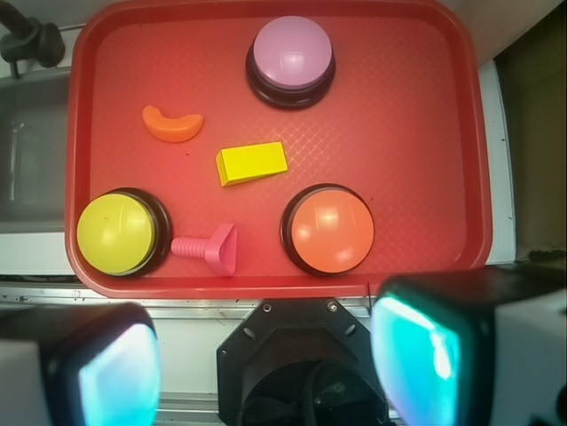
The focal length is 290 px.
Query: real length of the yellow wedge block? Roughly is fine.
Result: 6 cm.
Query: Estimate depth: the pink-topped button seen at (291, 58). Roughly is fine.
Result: 26 cm.
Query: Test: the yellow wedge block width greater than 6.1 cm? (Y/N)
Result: N.
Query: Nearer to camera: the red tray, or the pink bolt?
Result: The pink bolt.
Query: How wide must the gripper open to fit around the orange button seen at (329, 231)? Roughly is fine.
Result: 8 cm.
